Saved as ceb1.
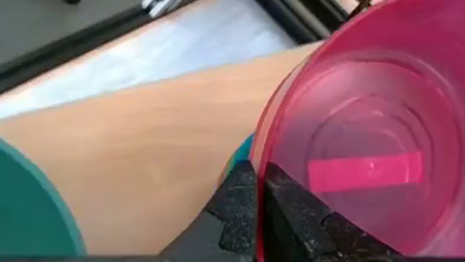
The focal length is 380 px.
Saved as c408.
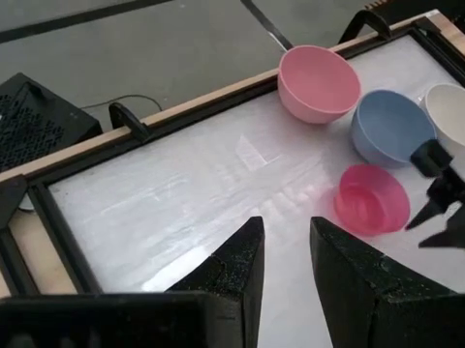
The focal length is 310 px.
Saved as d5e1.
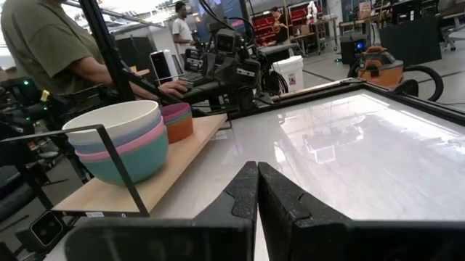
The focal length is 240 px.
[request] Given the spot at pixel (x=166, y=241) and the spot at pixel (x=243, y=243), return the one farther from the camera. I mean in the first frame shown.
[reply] The spot at pixel (x=166, y=241)
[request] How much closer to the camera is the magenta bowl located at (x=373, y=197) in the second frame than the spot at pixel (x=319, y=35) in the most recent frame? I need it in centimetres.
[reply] 442.4 centimetres
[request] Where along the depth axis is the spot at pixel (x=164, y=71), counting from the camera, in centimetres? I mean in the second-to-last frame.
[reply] About 175.9 centimetres
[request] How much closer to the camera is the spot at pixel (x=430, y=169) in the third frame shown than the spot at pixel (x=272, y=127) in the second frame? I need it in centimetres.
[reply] 22.0 centimetres
